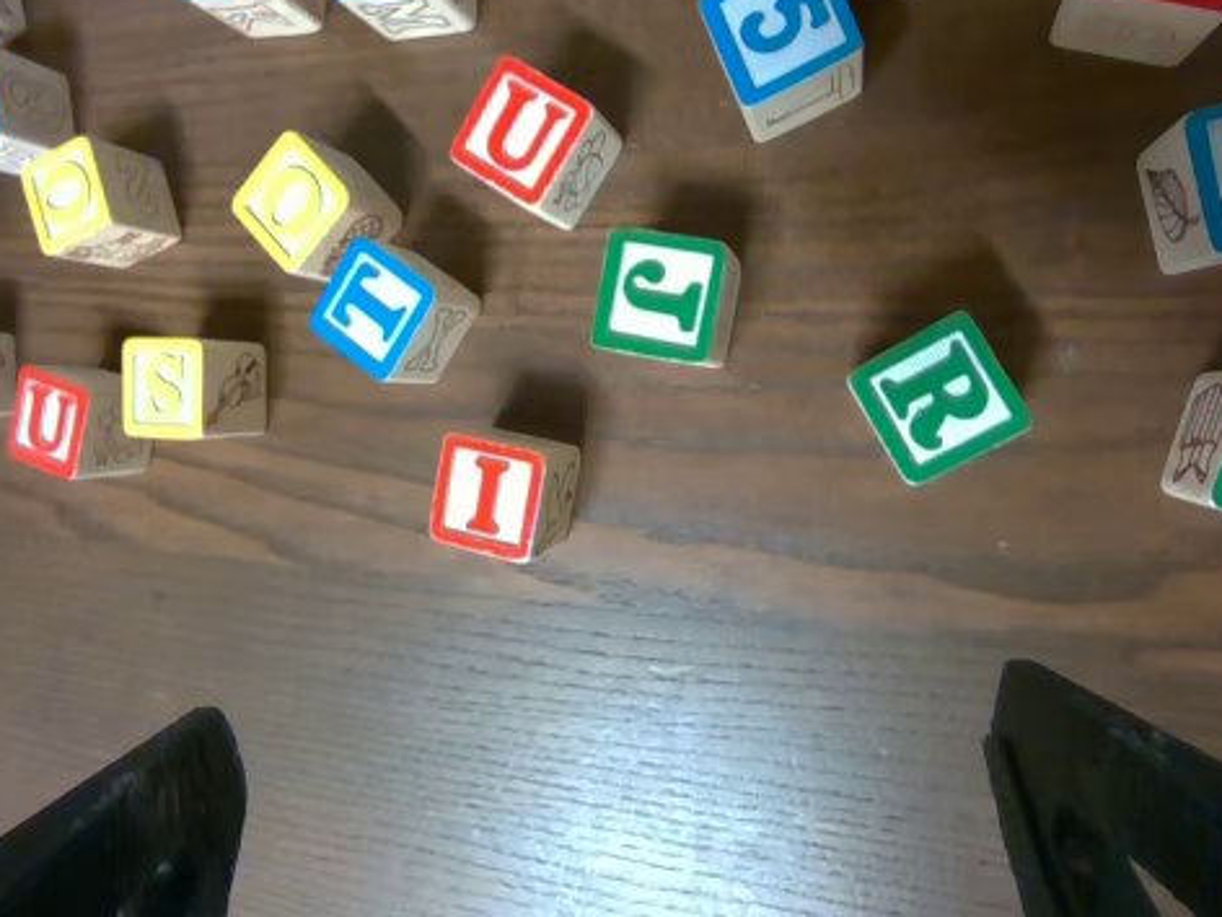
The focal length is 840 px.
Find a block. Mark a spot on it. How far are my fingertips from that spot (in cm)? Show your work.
Where the fingertips would meet: at (585, 756), depth ≈ 9.5 cm
Block: at (539, 143), depth ≈ 21.2 cm
Forward = object depth − fingertip depth = 21.2 − 9.5 = 11.7 cm
Right of the fingertips ≈ -1.2 cm
Down from the fingertips ≈ -11.2 cm
Total distance = √(forward² + right² + down²) = √(11.7² + (-1.2)² + (-11.2)²) = 16.2 cm
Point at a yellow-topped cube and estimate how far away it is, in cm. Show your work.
Pixel: (195, 382)
Opposite edges: (194, 340), (194, 439)
Size in pixels = 439 − 340 = 99 px
Actual size ≈ 2.9 cm
Distance from the camera = focal length × actual size ÷ size in pixels = 840 × 2.9 ÷ 99 = 24.6 cm
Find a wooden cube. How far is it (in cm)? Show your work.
Pixel: (506, 485)
Opposite edges: (494, 556), (516, 434)
Size in pixels = √((516 − 494)² + (556 − 434)²) = 124 px
Actual size ≈ 3.3 cm
Distance from the camera = focal length × actual size ÷ size in pixels = 840 × 3.3 ÷ 124 = 22.4 cm
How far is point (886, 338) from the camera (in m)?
0.219
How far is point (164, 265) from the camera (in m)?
0.286
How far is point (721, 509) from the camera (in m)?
0.234
